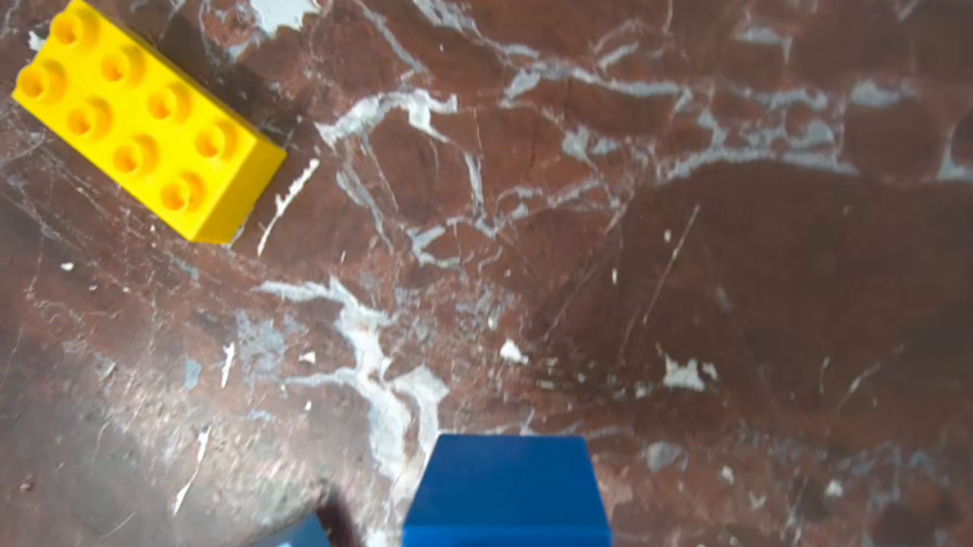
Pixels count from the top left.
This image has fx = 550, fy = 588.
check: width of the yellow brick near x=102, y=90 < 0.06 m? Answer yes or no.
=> Yes.
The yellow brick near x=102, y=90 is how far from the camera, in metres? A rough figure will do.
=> 0.15
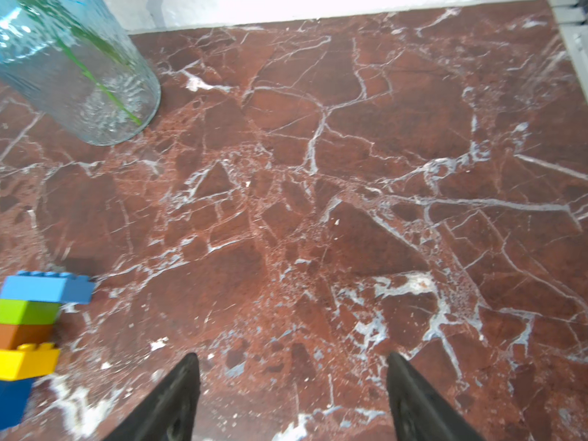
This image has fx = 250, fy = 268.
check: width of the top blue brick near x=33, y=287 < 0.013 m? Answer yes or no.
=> No.
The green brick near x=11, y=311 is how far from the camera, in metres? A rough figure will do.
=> 0.22
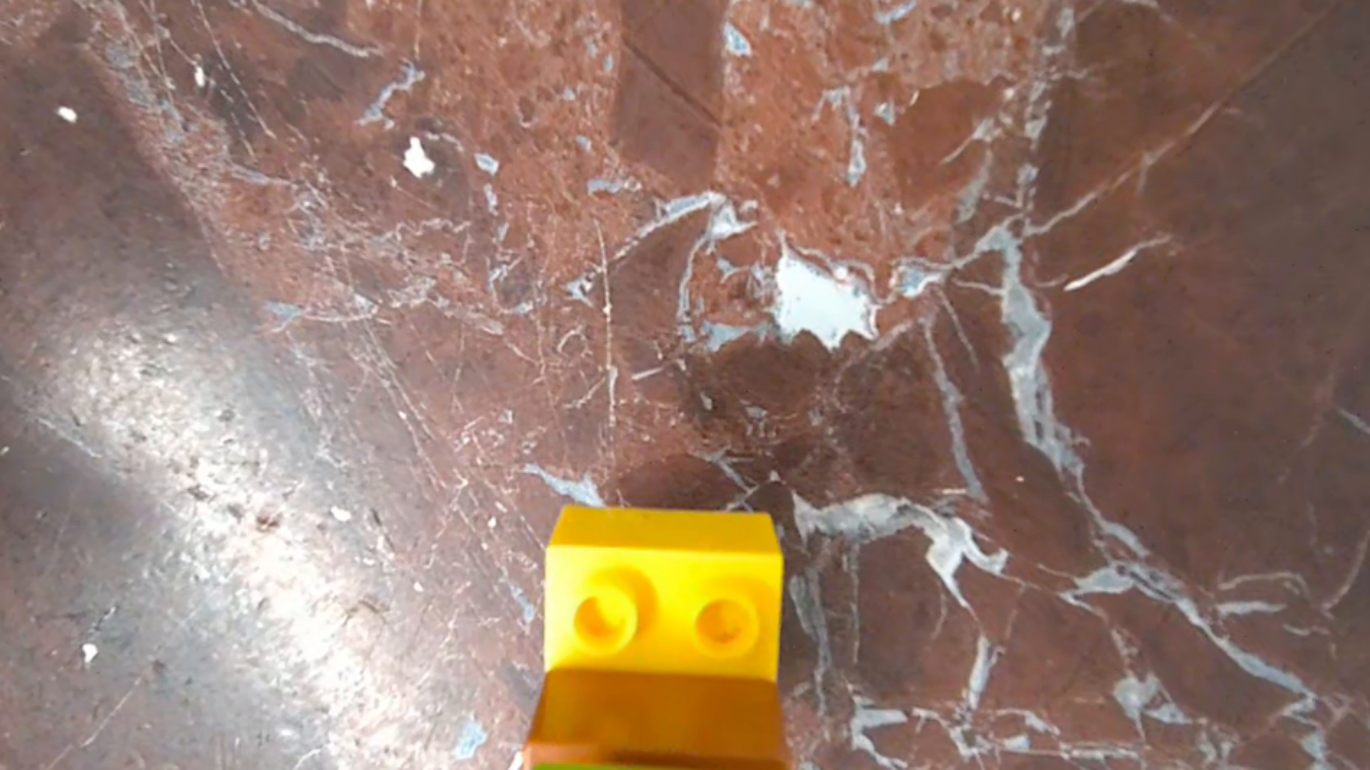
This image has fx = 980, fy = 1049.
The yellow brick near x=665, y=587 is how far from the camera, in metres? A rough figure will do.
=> 0.13
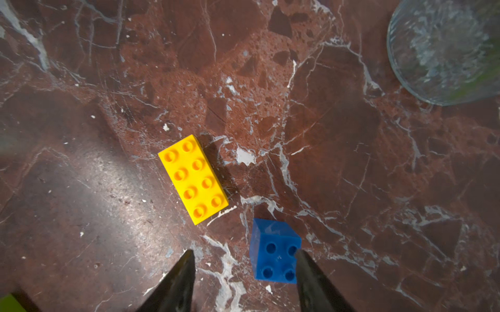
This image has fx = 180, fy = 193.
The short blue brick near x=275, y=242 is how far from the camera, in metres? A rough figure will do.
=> 0.13
